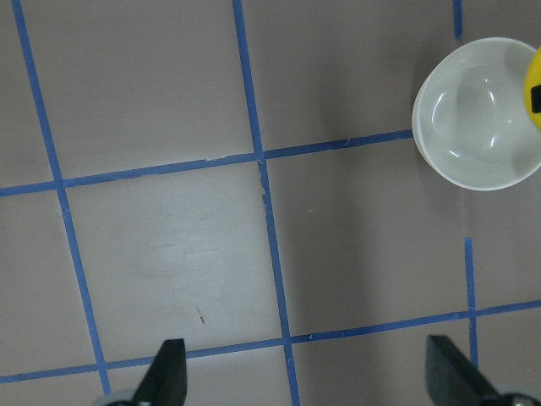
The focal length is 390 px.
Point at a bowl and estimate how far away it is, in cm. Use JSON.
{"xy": [476, 134], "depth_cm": 46.2}
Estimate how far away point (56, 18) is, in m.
0.431
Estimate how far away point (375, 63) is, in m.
0.447
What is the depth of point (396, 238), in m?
0.484
